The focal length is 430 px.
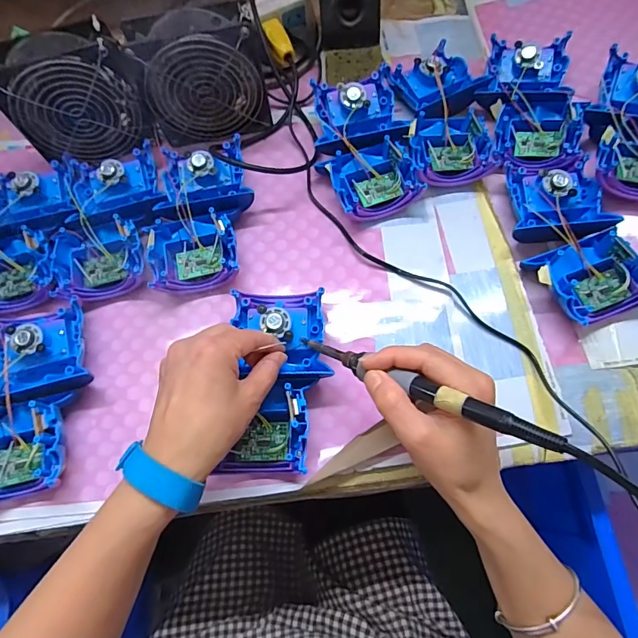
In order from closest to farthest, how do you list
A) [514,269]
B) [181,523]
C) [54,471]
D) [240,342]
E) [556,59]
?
[240,342] < [54,471] < [514,269] < [556,59] < [181,523]

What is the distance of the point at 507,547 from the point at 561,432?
12.9 cm

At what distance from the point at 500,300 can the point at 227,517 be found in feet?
1.435

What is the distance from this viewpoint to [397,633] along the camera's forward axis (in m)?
0.429

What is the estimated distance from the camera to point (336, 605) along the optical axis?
0.465 meters

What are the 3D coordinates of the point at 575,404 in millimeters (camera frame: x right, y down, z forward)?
(220, 73, 363)

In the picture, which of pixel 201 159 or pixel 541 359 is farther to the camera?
pixel 201 159

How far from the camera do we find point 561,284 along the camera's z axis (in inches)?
15.01

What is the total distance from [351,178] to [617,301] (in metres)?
0.272

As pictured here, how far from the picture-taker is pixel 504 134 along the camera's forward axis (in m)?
0.450

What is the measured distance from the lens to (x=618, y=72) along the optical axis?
42.8 cm

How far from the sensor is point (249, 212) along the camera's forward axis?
0.458 meters

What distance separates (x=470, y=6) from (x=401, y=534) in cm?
66.6

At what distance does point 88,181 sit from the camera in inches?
18.11

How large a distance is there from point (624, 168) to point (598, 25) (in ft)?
0.739

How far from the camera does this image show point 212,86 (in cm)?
44.4

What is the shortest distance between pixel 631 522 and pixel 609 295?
56.4 centimetres

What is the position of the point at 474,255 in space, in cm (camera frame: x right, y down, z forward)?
(15.3, -6.2, 42.2)

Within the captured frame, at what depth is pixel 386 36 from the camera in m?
0.549

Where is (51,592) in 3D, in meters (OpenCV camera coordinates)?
(-0.158, 0.162, 0.258)

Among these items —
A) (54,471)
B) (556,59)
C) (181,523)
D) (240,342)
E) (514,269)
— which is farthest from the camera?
(181,523)

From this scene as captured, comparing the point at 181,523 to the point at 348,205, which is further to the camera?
the point at 181,523
